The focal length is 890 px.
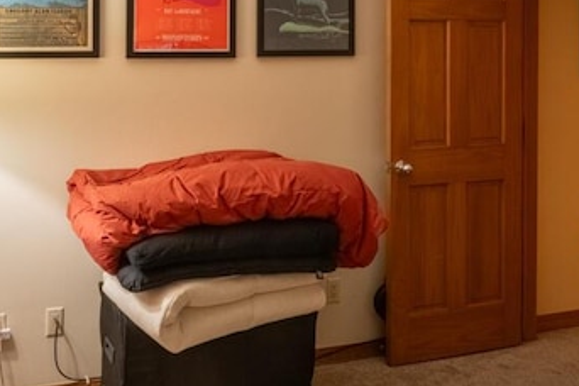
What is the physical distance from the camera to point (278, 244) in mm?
3035

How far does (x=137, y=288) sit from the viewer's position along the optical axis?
9.42ft

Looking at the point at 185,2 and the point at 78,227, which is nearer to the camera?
the point at 78,227

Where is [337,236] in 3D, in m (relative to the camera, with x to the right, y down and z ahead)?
(0.17, 0.15, 3.14)

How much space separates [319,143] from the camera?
13.2ft

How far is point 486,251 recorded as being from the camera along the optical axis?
168 inches

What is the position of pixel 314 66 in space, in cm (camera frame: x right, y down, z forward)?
(11, -57, 399)

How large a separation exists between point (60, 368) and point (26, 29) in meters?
1.37

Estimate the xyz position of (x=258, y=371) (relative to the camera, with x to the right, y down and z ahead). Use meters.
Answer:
(-0.12, 0.67, 3.33)

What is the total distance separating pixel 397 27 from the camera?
396 centimetres

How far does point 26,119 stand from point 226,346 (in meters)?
1.20

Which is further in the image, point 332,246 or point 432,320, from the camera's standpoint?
point 432,320

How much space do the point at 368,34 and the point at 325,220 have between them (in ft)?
4.26

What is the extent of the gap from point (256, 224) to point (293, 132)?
101 centimetres

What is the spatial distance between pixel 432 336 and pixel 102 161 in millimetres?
1721

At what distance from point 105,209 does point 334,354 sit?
1.61m

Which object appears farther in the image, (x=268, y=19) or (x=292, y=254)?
(x=268, y=19)

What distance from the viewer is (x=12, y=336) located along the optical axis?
356cm

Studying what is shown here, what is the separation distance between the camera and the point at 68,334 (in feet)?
12.0

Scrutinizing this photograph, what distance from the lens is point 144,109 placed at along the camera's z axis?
369 cm

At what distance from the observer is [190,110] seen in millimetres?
3765
